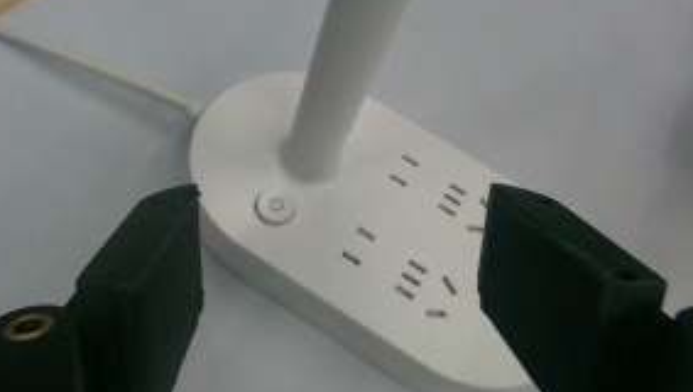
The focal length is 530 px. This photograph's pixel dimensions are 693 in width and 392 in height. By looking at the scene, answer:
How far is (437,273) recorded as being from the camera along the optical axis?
0.22 metres

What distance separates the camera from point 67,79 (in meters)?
0.25

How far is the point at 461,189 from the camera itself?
240 millimetres

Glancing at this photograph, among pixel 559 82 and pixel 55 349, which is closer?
pixel 55 349

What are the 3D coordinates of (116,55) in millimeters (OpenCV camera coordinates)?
(-119, -73, 263)

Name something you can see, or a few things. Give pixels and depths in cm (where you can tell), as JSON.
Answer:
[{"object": "power button", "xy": [273, 204], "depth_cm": 20.9}, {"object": "stem", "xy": [351, 42], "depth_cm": 15.6}, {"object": "cord", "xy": [8, 35]}]

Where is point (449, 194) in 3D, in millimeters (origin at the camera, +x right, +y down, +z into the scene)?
(44, -1, 237)

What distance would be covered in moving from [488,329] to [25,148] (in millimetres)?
212

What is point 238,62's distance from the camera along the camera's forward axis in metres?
0.28

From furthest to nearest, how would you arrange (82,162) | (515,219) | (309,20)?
(309,20)
(82,162)
(515,219)

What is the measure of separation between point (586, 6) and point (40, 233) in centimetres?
37.1

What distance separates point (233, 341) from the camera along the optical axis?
21.1cm

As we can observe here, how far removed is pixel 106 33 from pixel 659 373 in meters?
0.28

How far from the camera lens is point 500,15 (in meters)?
0.35

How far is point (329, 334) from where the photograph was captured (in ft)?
0.72

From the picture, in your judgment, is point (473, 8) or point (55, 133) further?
point (473, 8)

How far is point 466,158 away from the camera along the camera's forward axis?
0.818 feet

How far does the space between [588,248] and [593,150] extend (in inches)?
10.25
